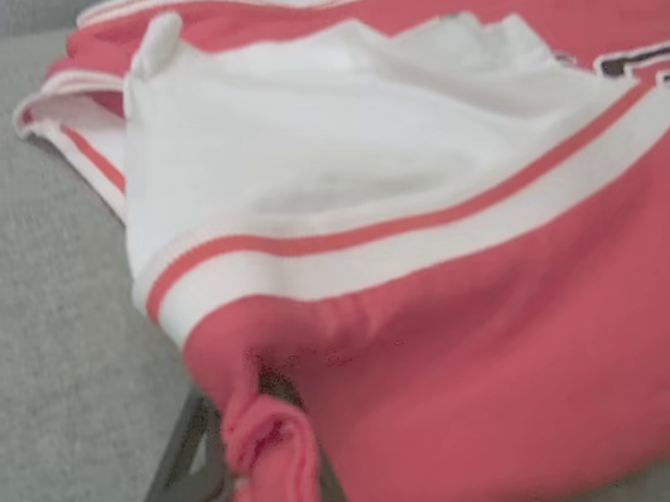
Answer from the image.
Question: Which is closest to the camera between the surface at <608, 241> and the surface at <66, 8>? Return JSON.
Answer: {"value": "surface at <608, 241>"}

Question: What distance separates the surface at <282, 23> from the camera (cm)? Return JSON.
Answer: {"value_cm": 22.1}

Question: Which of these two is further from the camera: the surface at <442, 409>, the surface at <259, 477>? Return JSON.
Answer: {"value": "surface at <442, 409>"}

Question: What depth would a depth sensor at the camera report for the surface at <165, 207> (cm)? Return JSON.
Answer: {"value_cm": 12.2}

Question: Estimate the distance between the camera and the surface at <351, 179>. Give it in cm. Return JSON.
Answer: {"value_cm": 13.6}

